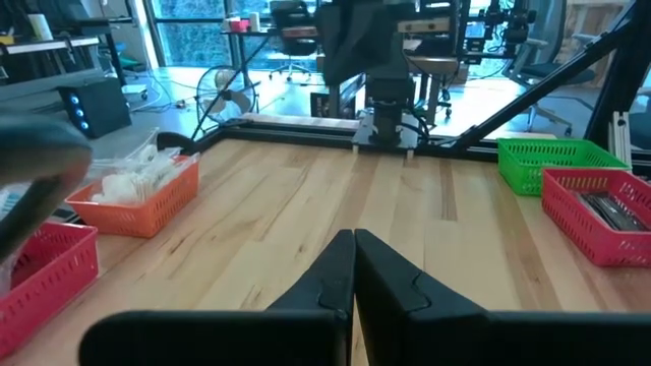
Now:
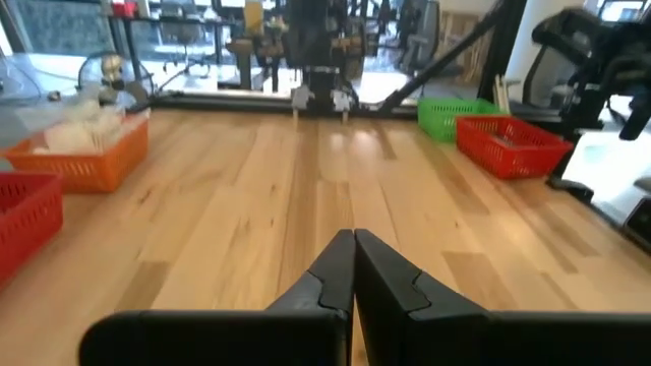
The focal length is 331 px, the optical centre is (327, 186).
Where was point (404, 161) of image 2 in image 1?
[465, 223]
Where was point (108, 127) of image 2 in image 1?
[155, 174]
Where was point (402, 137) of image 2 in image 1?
[473, 186]
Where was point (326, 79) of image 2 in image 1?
[391, 112]
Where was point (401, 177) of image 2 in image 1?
[454, 248]
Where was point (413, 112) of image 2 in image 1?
[494, 153]
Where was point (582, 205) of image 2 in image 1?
out of view
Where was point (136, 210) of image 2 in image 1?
[163, 263]
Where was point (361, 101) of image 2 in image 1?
[433, 135]
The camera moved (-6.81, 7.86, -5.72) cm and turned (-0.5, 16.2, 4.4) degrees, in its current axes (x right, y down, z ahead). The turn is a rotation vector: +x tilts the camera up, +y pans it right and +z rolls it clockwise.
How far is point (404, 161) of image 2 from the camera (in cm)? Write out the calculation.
Match in image 1: (465, 223)
Lens distortion: small
Corrected for the turn = (465, 223) rotated by (0.5, -16.2, -4.4) degrees = (366, 211)
Parallax in y = 211 − 161 = 50 px
Pixels from centre = 211 − 186 = 25 px
Depth = (focal length × move down − pixels from centre × move ahead) / parallax = (331 × 7.86 − 25 × (-5.72)) / 50 = (2601.66 − (-143)) / 50 = 2744.66 / 50 = 54.9 cm
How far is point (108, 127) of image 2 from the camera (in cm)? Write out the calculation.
Match in image 1: (155, 174)
Lens distortion: small
Corrected for the turn = (155, 174) rotated by (0.5, -16.2, -4.4) degrees = (10, 188)
Parallax in x = 10 − 108 = -98 px
Pixels from centre = 10 − 327 = -317 px
Depth = (focal length × move right − pixels from centre × move ahead) / parallax = (331 × (-6.81) − (-317) × (-5.72)) / (-98) = (-2254.11 − 1813.24) / (-98) = -4067.35 / (-98) = 41.5 cm
